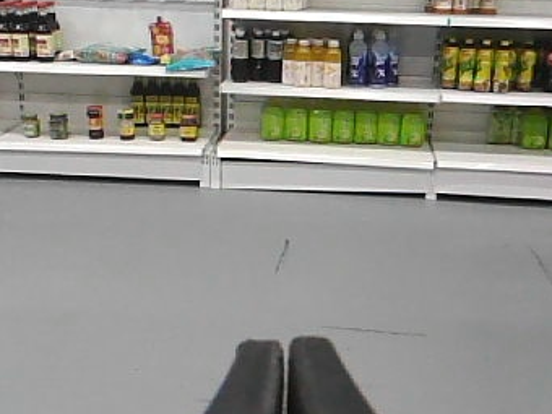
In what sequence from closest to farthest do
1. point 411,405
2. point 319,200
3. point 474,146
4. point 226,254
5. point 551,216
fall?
1. point 411,405
2. point 226,254
3. point 551,216
4. point 319,200
5. point 474,146

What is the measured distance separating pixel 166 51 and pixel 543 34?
1.543 meters

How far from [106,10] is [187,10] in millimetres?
348

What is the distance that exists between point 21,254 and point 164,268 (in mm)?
471

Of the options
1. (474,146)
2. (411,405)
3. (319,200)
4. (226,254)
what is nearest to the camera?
(411,405)

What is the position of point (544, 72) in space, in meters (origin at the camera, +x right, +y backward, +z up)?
(1.057, -3.170, 0.533)

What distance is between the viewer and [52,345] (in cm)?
201.5

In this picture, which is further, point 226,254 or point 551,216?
point 551,216

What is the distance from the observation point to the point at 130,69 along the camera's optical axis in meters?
3.166

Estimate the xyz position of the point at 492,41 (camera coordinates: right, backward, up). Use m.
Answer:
(0.847, -3.148, 0.651)

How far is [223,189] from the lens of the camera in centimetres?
321.8

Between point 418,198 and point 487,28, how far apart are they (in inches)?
29.73

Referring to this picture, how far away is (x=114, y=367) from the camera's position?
1.914 metres

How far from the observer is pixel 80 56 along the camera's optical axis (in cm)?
327.0

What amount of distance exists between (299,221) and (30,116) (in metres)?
1.445

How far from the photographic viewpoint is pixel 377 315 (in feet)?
7.193

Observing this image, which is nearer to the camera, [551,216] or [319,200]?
[551,216]

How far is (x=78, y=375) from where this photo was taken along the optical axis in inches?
73.95

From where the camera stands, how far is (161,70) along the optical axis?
10.340 feet

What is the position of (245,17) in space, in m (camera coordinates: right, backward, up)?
(-0.117, -3.055, 0.725)

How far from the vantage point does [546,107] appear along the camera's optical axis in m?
3.242

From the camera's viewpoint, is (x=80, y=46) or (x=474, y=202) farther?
(x=80, y=46)

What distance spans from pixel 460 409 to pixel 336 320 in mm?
500
